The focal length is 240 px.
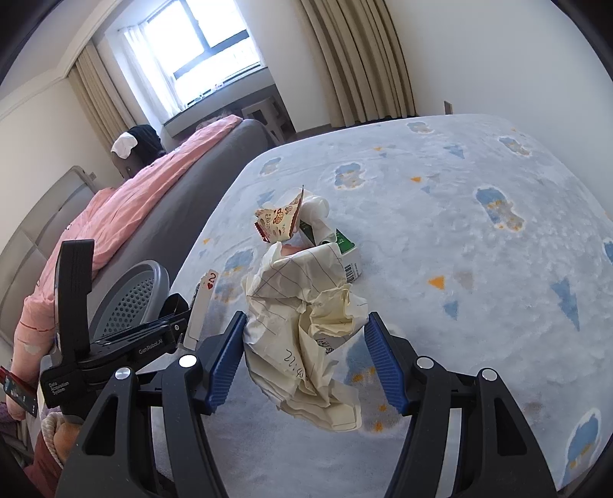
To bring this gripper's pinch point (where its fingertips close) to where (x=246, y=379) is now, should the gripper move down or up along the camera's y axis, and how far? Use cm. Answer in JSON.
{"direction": "down", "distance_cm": 7.3}

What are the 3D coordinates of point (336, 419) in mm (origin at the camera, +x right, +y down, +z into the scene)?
(15, 81, 97)

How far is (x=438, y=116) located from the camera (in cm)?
43.3

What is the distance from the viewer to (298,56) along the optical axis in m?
1.359

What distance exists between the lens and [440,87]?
0.866 m

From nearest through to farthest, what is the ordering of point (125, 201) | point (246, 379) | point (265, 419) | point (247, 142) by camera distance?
point (265, 419)
point (246, 379)
point (125, 201)
point (247, 142)

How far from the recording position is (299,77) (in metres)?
1.512

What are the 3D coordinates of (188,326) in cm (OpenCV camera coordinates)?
(-11.9, 6.9, 20.7)

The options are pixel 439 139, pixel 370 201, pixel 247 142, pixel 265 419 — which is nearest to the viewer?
pixel 265 419

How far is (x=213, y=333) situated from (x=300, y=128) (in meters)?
2.073

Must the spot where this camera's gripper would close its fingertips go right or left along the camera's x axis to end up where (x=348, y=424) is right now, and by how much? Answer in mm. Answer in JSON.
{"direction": "right", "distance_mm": 20}

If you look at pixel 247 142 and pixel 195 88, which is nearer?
pixel 247 142

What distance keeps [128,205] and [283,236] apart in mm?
646

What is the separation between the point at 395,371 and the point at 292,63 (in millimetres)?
2082

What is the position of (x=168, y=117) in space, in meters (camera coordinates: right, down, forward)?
(-1.606, -1.614, 2.010)

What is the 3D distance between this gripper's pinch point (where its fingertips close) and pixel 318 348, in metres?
0.032

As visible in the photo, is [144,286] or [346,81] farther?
[346,81]

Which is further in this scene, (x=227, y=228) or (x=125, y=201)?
(x=125, y=201)

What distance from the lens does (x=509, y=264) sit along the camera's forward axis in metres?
0.163

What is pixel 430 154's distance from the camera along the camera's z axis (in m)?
0.325

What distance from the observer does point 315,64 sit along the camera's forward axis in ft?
4.374

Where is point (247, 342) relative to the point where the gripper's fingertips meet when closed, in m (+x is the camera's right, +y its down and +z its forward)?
(-0.028, 0.002, -0.031)

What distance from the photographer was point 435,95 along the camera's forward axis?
0.972 metres

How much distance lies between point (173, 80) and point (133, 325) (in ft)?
10.054

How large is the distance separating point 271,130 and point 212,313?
2.130 metres

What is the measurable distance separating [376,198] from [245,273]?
0.192m

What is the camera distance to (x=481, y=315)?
0.489ft
